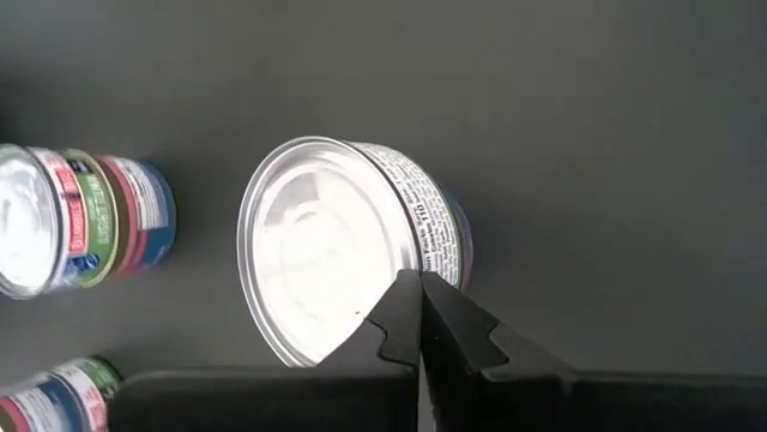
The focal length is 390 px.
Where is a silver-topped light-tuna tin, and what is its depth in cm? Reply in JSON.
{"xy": [350, 217], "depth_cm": 12.5}
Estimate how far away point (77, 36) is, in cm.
30.4
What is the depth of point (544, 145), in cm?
17.9
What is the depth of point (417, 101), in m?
0.201
